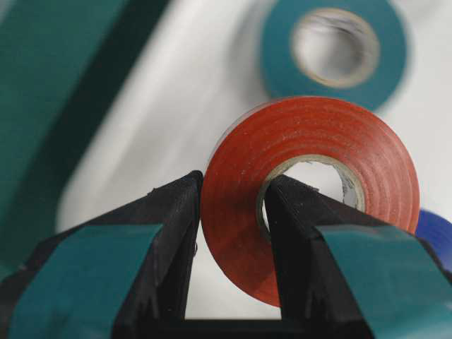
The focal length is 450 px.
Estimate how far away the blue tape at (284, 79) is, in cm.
20.3
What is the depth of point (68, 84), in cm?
22.4
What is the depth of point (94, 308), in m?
0.072
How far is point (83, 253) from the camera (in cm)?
8.3
